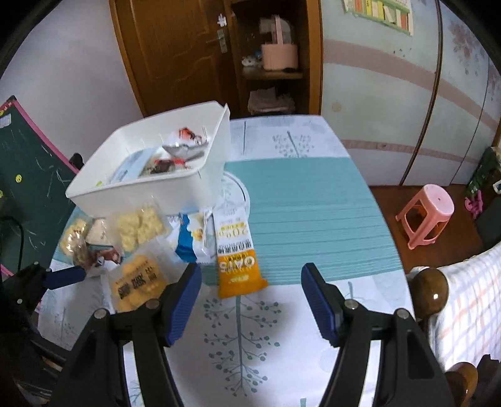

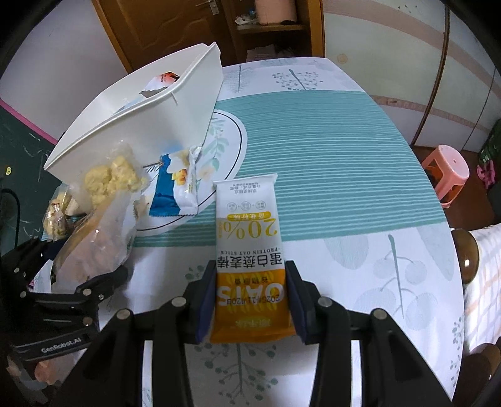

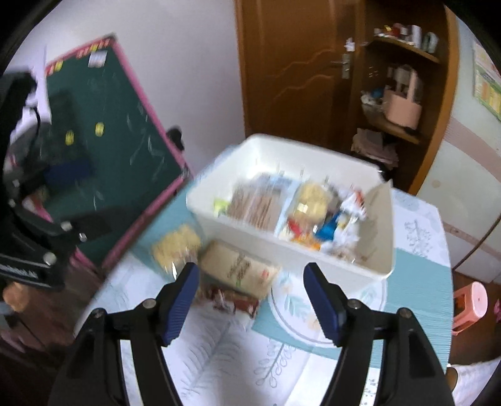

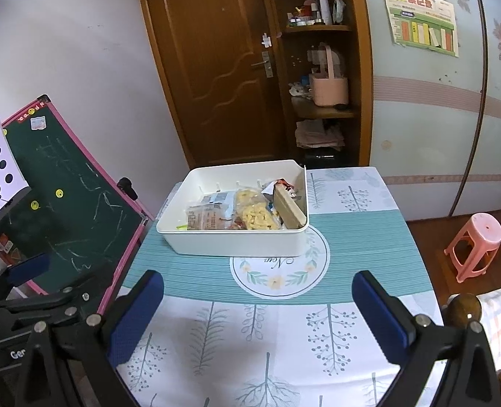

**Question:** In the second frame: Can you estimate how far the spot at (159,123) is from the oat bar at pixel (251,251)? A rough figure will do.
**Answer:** 142 mm

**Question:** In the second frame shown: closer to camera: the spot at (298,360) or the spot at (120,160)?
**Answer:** the spot at (298,360)

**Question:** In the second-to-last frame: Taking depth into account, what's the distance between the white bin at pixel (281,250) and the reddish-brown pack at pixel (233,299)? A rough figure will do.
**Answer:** 97 mm

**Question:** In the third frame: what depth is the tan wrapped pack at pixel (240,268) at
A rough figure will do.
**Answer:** 279 mm

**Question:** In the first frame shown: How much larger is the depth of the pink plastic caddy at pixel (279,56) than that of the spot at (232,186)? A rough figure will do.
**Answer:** 366 mm

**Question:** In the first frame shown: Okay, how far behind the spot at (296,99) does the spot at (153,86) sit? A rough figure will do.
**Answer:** 207 mm

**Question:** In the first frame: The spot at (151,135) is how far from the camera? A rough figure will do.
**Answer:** 398 mm

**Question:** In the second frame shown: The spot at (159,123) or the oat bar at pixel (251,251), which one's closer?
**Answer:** the oat bar at pixel (251,251)

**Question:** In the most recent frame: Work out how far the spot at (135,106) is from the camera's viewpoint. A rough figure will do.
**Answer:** 1176 mm

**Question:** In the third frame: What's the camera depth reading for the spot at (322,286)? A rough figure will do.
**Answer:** 84 mm

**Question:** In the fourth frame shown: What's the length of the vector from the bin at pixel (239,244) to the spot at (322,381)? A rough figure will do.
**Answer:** 284 mm

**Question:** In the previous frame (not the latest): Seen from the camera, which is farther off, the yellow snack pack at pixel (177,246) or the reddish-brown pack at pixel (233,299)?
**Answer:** the yellow snack pack

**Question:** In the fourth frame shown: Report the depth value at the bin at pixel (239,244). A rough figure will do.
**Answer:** 418 mm

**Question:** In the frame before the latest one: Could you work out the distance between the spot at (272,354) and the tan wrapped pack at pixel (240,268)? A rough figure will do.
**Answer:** 136 mm

